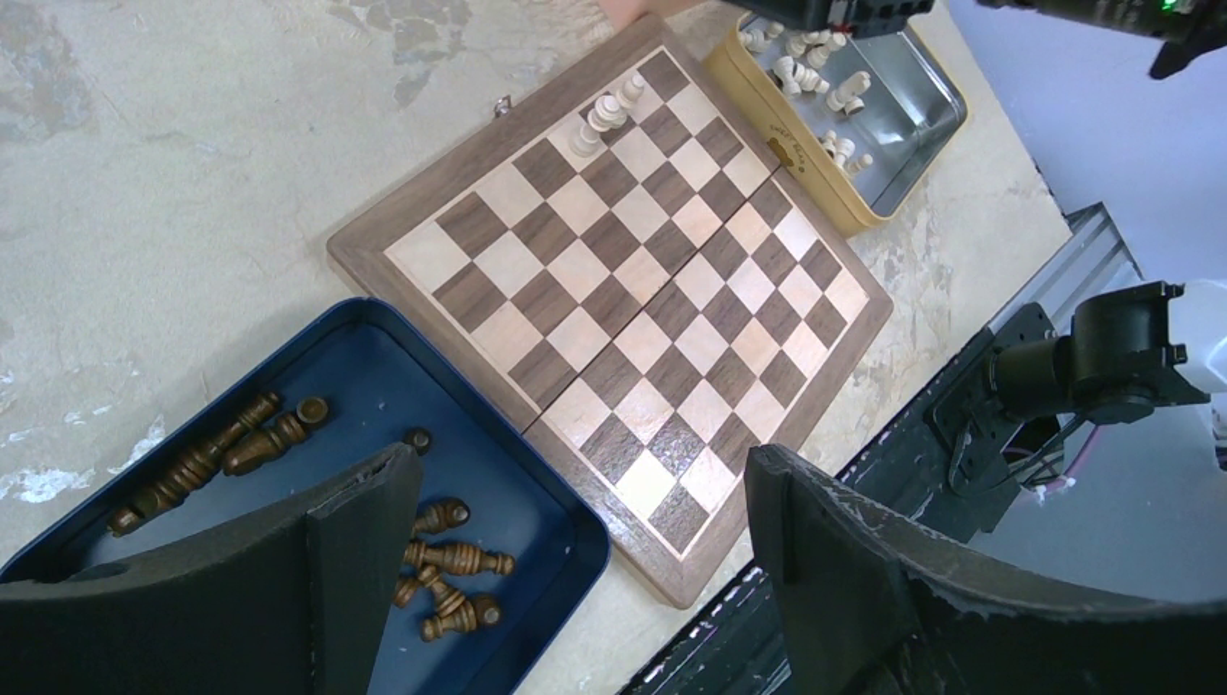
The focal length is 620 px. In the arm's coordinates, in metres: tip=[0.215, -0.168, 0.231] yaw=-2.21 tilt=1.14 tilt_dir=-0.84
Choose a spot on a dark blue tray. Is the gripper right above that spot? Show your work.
Dark blue tray: at (359, 361)
Where the gripper would land: (449, 494)
Gap right in the image ≈ -0.052 m
Gap up in the image ≈ 0.068 m
Image right, in the arm's axes = (cos(yaw), sin(yaw)) = (cos(-2.21), sin(-2.21)) = (-0.597, -0.803)
Image up, in the arm's axes = (-sin(yaw), cos(yaw)) = (0.803, -0.597)
Move = gap right × image right + gap up × image up = -0.052 × (-0.597, -0.803) + 0.068 × (0.803, -0.597) = (0.086, 0.001) m
Target = tip + move = (0.215, -0.168) + (0.086, 0.001) = (0.301, -0.167) m
Length of the move = √(0.086² + 0.001²) = 0.086 m
Lined up (within 0.02 m)? 0.086 ≥ 0.02, so no
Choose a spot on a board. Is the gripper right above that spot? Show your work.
Board: at (637, 288)
Where the gripper would land: (449, 494)
Gap right in the image ≈ 0.103 m
Gap up in the image ≈ 0.126 m
Image right, in the arm's axes = (cos(yaw), sin(yaw)) = (cos(-2.21), sin(-2.21)) = (-0.597, -0.803)
Image up, in the arm's axes = (-sin(yaw), cos(yaw)) = (0.803, -0.597)
Move = gap right × image right + gap up × image up = 0.103 × (-0.597, -0.803) + 0.126 × (0.803, -0.597) = (0.040, -0.158) m
Target = tip + move = (0.215, -0.168) + (0.040, -0.158) = (0.255, -0.326) m
Length of the move = √(0.040² + (-0.158)²) = 0.163 m
Lined up (within 0.02 m)? 0.163 ≥ 0.02, so no
